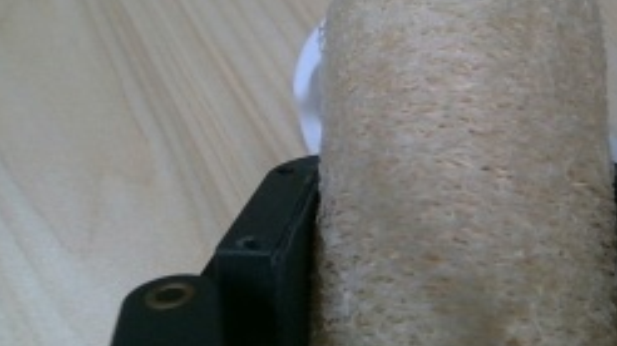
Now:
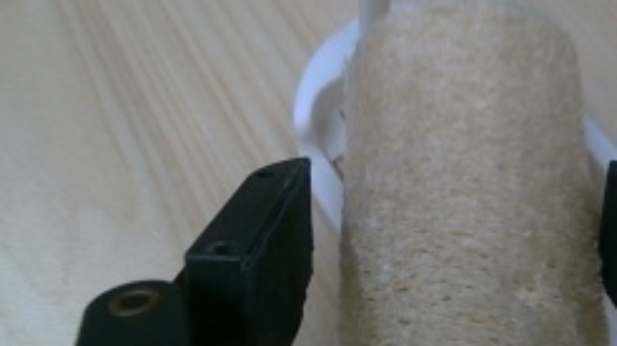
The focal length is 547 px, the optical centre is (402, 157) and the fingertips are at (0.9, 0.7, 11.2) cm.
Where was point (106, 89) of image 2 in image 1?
[126, 70]
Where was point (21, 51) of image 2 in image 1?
[50, 39]
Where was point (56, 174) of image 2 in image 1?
[82, 146]
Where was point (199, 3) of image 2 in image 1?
out of view
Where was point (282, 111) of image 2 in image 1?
[284, 87]
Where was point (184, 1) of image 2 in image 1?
out of view
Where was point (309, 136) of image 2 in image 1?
[308, 105]
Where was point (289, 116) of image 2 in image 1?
[290, 90]
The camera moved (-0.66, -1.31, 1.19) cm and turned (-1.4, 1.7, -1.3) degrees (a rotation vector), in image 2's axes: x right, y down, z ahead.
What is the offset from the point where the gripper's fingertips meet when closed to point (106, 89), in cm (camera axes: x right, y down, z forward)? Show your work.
Match in image 1: (126, 70)
Lens distortion: small
Corrected for the turn = (126, 70) rotated by (1.4, -1.7, 1.3) degrees = (106, 48)
Shift in y = 48 - 89 = -41 px
Pixels from centre = 48 - 157 = -109 px
Depth = (focal length * move down - pixels from centre * move ahead) / shift = (547 * (-1.31) - (-109) * 1.19) / (-41) = (-716.57 - (-129.71)) / (-41) = -586.86 / (-41) = 14.3 cm
Right of the camera = (x - centre x) * depth / focal length = (106 - 402) * 14.3 / 547 = -7.7 cm
Down from the camera = (y - centre y) * depth / focal length = (89 - 157) * 14.3 / 547 = -1.8 cm
Offset = (right, down, depth) - fingertips = (-7.7, -1.8, 14.3) - (0.9, 0.7, 11.2) = (-8.6, -2.5, 3.1) cm
Between the fingers? no
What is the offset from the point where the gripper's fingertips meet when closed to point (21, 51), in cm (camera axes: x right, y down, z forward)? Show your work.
Match in image 1: (50, 39)
Lens distortion: small
Corrected for the turn = (50, 39) rotated by (1.4, -1.7, 1.3) degrees = (27, 14)
Shift in y = 14 - 51 = -37 px
Pixels from centre = 14 - 157 = -143 px
Depth = (focal length * move down - pixels from centre * move ahead) / shift = (547 * (-1.31) - (-143) * 1.19) / (-37) = (-716.57 - (-170.17)) / (-37) = -546.4 / (-37) = 14.8 cm
Right of the camera = (x - centre x) * depth / focal length = (21 - 402) * 14.8 / 547 = -10.3 cm
Down from the camera = (y - centre y) * depth / focal length = (51 - 157) * 14.8 / 547 = -2.9 cm
Offset = (right, down, depth) - fingertips = (-10.3, -2.9, 14.8) - (0.9, 0.7, 11.2) = (-11.2, -3.6, 3.6) cm
Between the fingers? no
